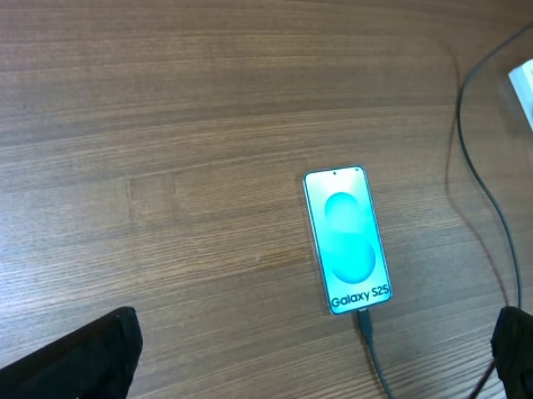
**Is the phone leftward or rightward of the gripper?**
Right, that's it.

**How far away along the pointing direction is the phone from the gripper fingertips?**
The phone is 24.8cm ahead.

